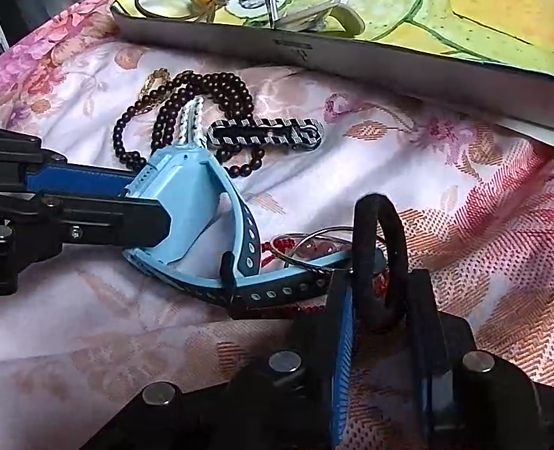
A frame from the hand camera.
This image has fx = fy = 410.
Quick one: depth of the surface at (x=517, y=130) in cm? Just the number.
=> 16.9
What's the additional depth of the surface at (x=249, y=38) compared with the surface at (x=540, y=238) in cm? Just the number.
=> 10.4
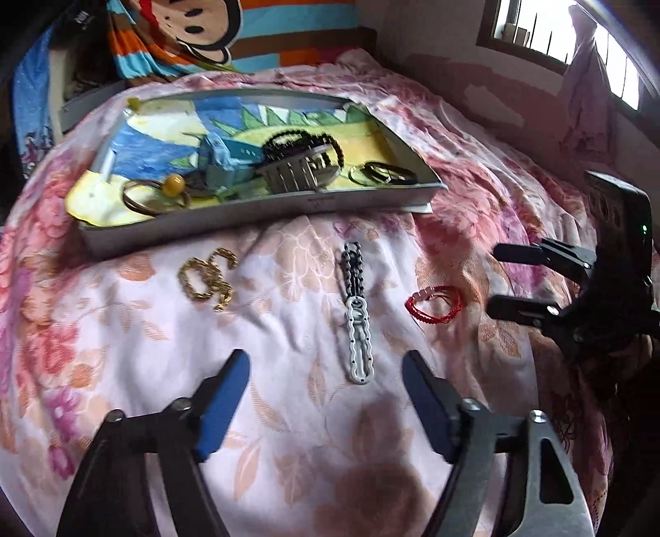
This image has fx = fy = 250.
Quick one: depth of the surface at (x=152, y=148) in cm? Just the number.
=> 19.8
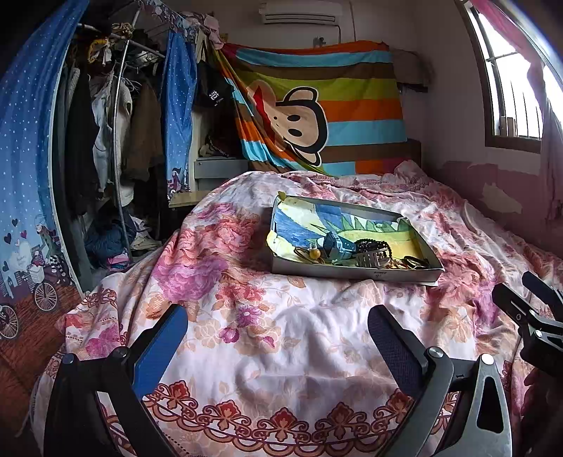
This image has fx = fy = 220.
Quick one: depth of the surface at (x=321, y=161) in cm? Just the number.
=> 161.4
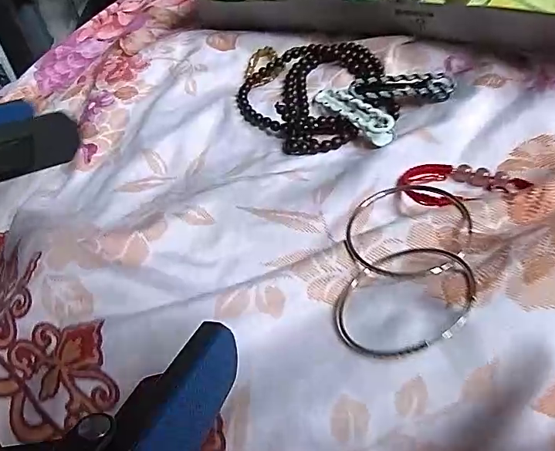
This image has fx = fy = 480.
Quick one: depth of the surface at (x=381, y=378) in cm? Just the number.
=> 12.8
